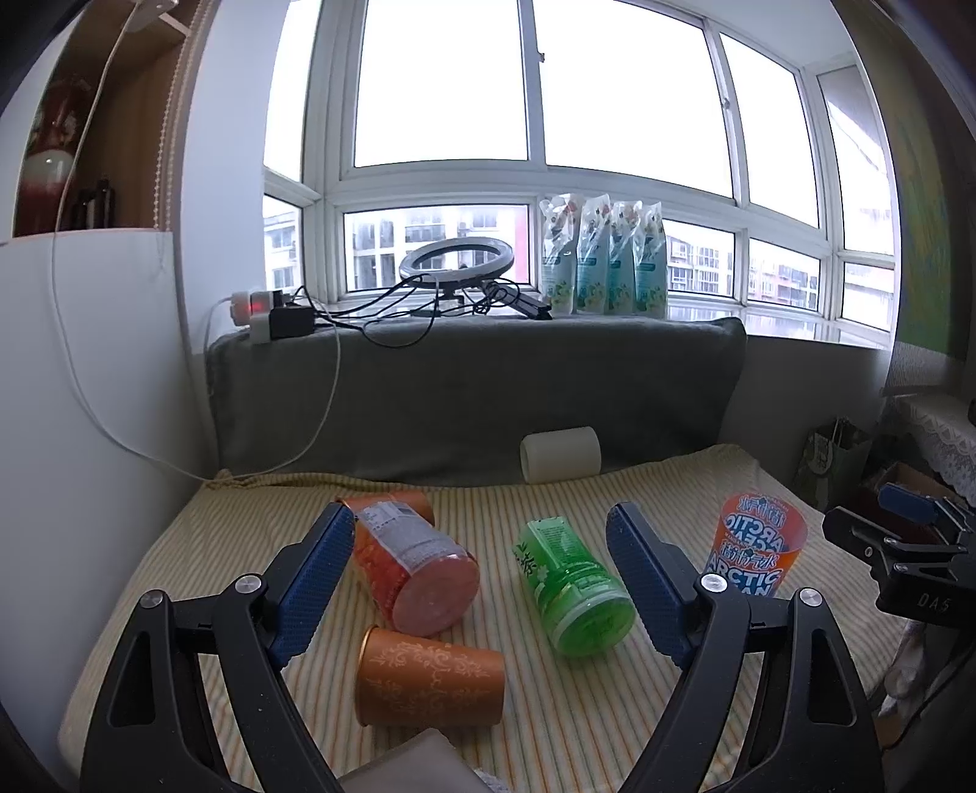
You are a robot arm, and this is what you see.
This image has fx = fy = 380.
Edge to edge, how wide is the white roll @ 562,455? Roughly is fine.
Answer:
About 0.07 meters, judging by the image.
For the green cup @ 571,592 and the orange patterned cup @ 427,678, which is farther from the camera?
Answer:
The green cup is deeper.
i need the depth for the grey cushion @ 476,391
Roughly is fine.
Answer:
Maybe 0.49 meters.
